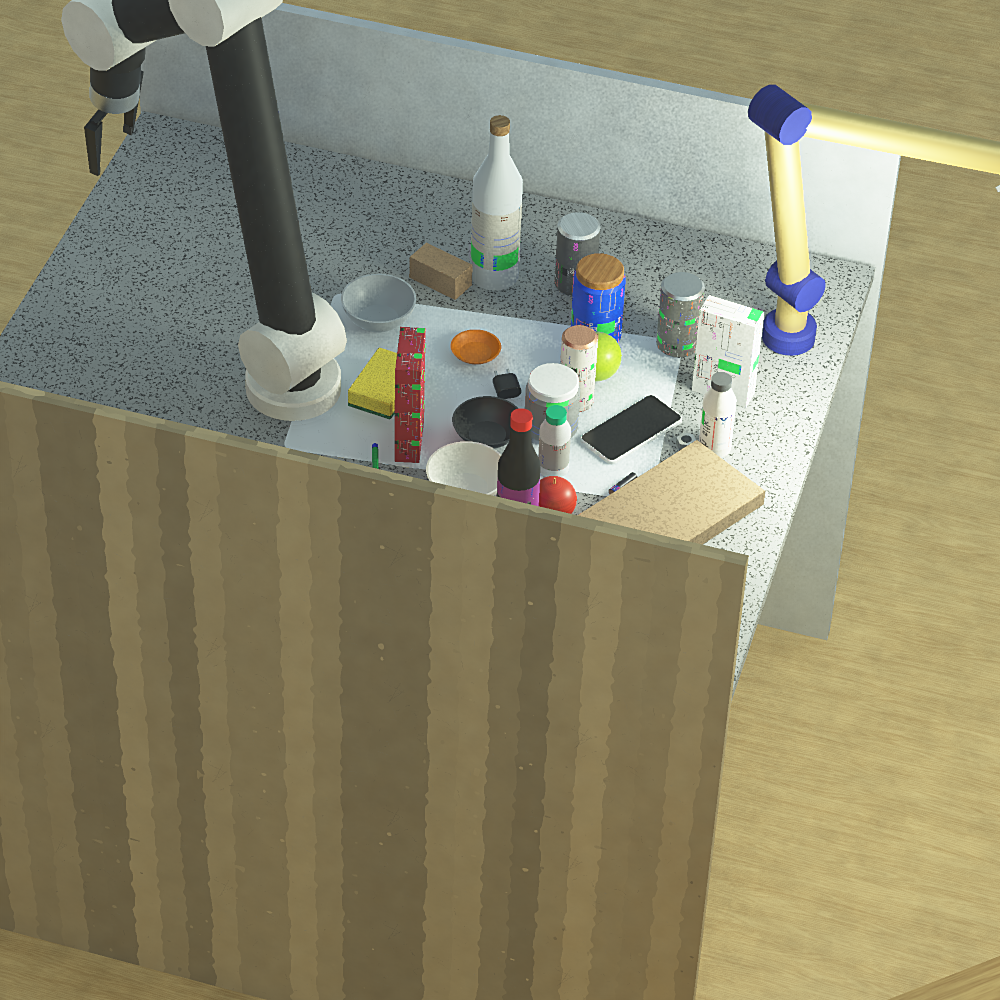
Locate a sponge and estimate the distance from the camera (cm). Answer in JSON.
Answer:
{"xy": [375, 385], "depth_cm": 469.6}

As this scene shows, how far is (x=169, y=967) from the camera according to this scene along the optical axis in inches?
197.87

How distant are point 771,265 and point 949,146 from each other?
33.1cm

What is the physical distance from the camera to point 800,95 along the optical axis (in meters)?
6.735

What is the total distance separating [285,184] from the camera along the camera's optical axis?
4.473 meters

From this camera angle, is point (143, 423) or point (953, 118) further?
point (953, 118)

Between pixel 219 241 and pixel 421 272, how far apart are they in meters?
0.334

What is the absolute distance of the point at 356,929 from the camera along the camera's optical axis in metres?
4.809

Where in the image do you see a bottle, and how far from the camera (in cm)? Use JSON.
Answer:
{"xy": [496, 213], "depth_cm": 479.9}

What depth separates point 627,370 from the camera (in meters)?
4.782

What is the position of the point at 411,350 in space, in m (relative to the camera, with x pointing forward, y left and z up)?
(4.526, 0.127, 0.215)

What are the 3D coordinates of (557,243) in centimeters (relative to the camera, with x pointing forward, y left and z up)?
(485.3, -8.9, 39.5)

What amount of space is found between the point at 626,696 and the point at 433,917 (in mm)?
646

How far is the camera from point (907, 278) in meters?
6.315

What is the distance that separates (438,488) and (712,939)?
130.8cm

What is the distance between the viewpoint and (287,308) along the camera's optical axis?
4.577m

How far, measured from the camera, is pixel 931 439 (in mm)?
5981

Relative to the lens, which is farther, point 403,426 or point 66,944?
point 66,944

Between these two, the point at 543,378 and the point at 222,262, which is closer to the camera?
the point at 543,378
